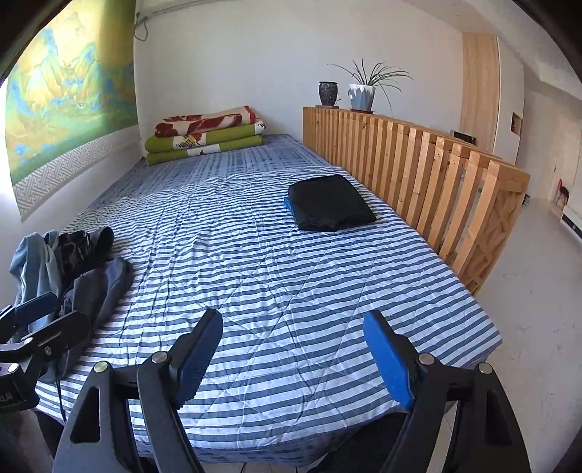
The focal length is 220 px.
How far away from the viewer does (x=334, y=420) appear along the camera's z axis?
0.714ft

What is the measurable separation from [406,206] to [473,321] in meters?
0.413

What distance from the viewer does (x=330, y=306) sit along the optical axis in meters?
0.371

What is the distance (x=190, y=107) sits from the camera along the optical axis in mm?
1464

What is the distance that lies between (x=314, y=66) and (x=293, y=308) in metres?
2.053

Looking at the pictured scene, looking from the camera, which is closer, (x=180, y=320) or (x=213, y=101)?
(x=180, y=320)

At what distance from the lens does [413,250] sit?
0.485 m

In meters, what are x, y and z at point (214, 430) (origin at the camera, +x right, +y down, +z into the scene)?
(-0.097, 0.224, 0.203)

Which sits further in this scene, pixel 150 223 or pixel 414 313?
pixel 150 223

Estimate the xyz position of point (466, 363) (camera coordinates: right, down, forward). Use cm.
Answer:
(28.3, 18.1, 24.7)

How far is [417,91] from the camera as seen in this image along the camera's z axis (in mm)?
1698

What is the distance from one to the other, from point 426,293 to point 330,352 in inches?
9.06

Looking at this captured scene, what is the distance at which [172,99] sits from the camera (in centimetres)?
136.9

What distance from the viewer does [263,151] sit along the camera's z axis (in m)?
1.333

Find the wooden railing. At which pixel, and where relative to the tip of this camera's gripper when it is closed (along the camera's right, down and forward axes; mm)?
[429,175], offset (356, -235, 351)

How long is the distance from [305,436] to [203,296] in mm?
291

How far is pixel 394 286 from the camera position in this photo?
401mm

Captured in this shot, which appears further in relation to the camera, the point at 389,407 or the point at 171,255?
the point at 171,255
